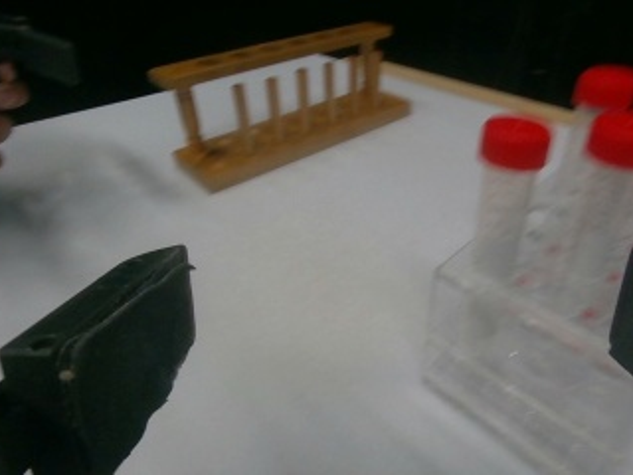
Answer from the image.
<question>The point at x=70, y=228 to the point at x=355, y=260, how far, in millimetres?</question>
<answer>210 millimetres.</answer>
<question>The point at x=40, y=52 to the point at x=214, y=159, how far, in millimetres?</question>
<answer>132 millimetres.</answer>
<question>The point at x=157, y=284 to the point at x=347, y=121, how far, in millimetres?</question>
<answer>367 millimetres.</answer>
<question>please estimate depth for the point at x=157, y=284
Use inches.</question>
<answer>2.9 inches.</answer>
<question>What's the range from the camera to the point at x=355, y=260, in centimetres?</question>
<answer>27.7 centimetres.</answer>
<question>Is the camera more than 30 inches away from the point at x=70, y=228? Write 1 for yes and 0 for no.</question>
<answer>0</answer>
